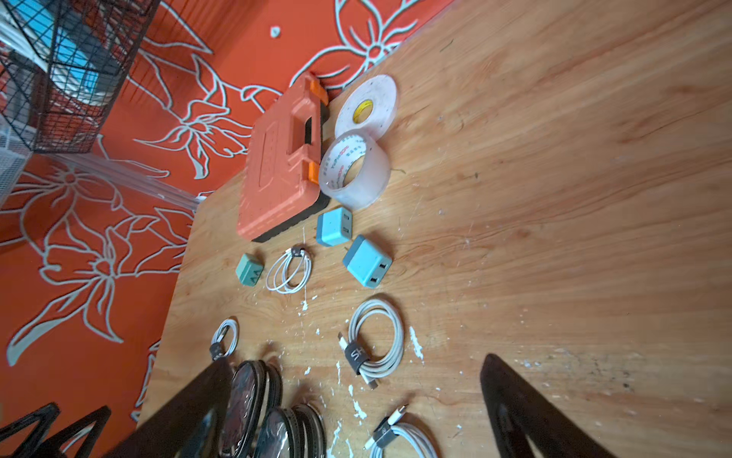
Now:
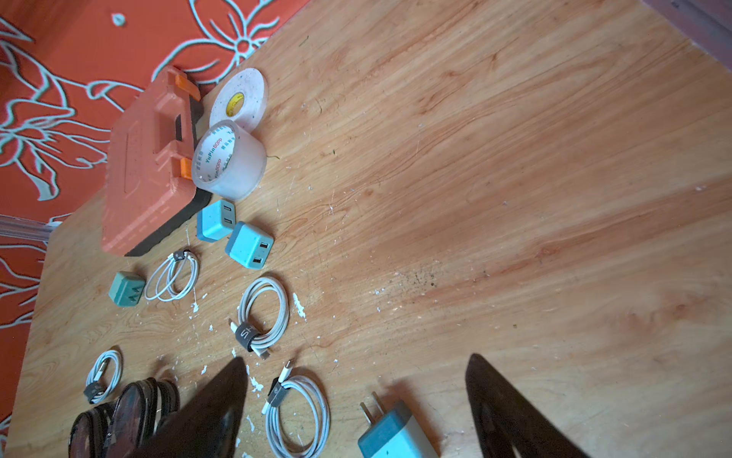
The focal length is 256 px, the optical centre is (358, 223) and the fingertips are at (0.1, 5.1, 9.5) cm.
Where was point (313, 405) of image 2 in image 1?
out of view
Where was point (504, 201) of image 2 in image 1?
out of view
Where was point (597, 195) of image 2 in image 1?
out of view
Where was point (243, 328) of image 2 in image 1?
[354, 348]
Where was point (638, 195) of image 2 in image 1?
out of view
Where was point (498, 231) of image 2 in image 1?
out of view
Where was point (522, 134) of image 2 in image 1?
out of view
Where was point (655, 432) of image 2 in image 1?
out of view
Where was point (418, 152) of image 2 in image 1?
[613, 195]
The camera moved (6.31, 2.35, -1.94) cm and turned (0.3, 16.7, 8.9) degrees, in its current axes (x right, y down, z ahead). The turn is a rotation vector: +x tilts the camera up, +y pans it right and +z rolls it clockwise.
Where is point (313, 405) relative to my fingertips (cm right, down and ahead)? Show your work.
Match in image 1: out of view, so can't triangulate
Depth ≈ 23.1 cm
Right of the camera ≈ -4.0 cm
Down from the camera ≈ 15.3 cm
From the fingertips = (right, down, depth) − fingertips = (-4.0, 15.3, 23.1) − (0.1, 5.1, 9.5) = (-4.1, 10.2, 13.6) cm
Between the fingers? no
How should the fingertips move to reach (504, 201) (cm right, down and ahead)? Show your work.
Match in image 1: out of view, so can't triangulate
Depth ≈ 21.5 cm
Right of the camera ≈ 12.3 cm
Down from the camera ≈ -1.7 cm
From the fingertips = (right, down, depth) − fingertips = (12.3, -1.7, 21.5) − (0.1, 5.1, 9.5) = (12.2, -6.8, 12.0) cm
Between the fingers? no
